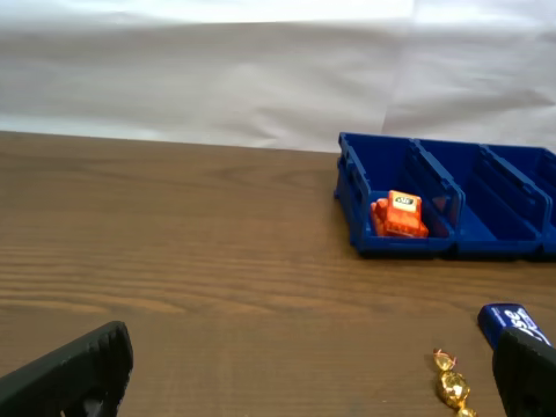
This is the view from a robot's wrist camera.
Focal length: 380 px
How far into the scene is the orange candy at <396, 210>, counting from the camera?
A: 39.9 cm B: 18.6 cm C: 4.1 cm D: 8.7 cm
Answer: A
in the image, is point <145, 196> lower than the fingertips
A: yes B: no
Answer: B
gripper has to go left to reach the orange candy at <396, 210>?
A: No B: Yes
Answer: A
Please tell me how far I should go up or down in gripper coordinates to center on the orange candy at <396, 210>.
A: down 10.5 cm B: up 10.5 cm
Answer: A
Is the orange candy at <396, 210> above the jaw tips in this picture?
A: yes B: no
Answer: A
